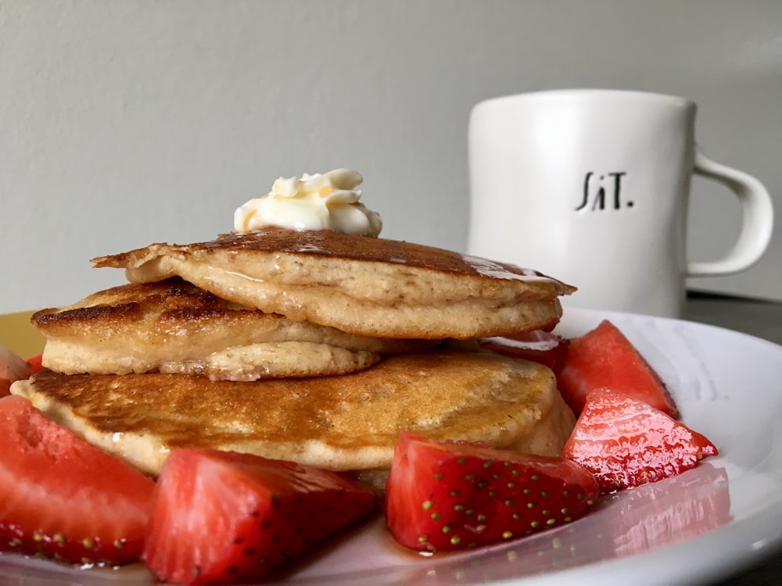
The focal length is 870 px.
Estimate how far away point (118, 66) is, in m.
0.36
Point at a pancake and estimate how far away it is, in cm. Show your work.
Pixel: (312, 410)
Opposite edges: (11, 391), (566, 406)
Span in pixels = √((566 - 11)² + (406 - 391)²) = 555 px
Physical span ≈ 10.3 cm
Depth = focal length · physical span / span in pixels = 870 · 10.3 / 555 = 16.1 cm
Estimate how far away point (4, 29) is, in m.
0.34
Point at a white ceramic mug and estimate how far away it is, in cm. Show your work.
Pixel: (601, 194)
Opposite edges: (470, 150), (763, 251)
Span in pixels = √((763 - 470)² + (251 - 150)²) = 310 px
Physical span ≈ 10.8 cm
Depth = focal length · physical span / span in pixels = 870 · 10.8 / 310 = 30.3 cm
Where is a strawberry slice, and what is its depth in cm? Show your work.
Pixel: (478, 494)
Opposite edges: (385, 494), (597, 492)
Span in pixels = √((597 - 385)² + (494 - 492)²) = 212 px
Physical span ≈ 3.4 cm
Depth = focal length · physical span / span in pixels = 870 · 3.4 / 212 = 14.0 cm
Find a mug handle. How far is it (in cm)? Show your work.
Pixel: (749, 223)
Opposite edges: (737, 169), (738, 271)
Span in pixels = √((738 - 737)² + (271 - 169)²) = 102 px
Physical span ≈ 3.7 cm
Depth = focal length · physical span / span in pixels = 870 · 3.7 / 102 = 31.6 cm
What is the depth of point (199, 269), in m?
0.17
